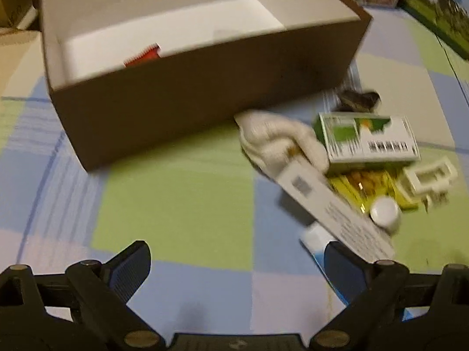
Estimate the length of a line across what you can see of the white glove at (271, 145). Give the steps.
Physical size ≈ 8.4 cm
Edge pixels: (241, 143), (325, 149)
Size in the image = √((325 − 241)² + (149 − 143)²) = 84 px
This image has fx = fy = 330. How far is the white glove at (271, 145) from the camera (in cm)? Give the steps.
Depth = focal length × physical size ÷ size in the image = 330 × 8.4 ÷ 84 = 33.0 cm
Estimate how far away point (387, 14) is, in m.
0.571
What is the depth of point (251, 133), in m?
0.311
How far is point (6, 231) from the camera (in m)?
0.263
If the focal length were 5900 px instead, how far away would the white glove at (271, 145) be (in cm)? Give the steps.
Depth = focal length × physical size ÷ size in the image = 5900 × 8.4 ÷ 84 = 590.0 cm
